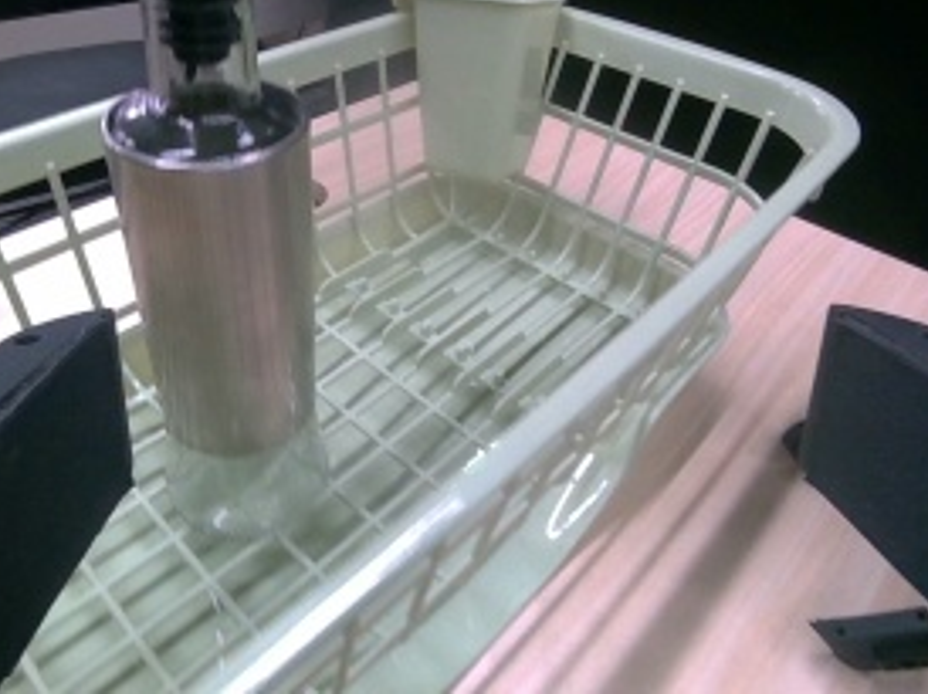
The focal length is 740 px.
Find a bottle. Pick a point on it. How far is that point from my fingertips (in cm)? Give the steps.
Where the fingertips would meet: at (456, 337), depth ≈ 11.4 cm
Bottle: at (204, 133), depth ≈ 18.5 cm
Ahead = object depth − fingertip depth = 18.5 − 11.4 = 7.1 cm
Right of the fingertips ≈ -5.7 cm
Down from the fingertips ≈ -4.6 cm
Distance = √(ahead² + right² + down²) = √(7.1² + (-5.7)² + (-4.6)²) = 10.2 cm
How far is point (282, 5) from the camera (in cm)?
191.0
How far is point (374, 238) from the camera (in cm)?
43.2
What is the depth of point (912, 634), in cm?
25.3
